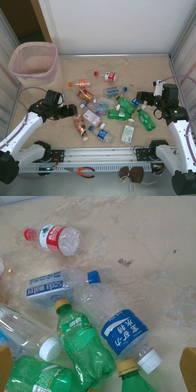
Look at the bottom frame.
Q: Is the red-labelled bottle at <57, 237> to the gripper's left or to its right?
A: left
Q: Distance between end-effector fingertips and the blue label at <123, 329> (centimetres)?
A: 15.0
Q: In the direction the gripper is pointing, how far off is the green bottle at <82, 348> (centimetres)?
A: 12.0
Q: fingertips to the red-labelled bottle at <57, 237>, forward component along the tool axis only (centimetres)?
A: 29.8
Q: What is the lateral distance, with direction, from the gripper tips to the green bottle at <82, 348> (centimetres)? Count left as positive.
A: 2.0
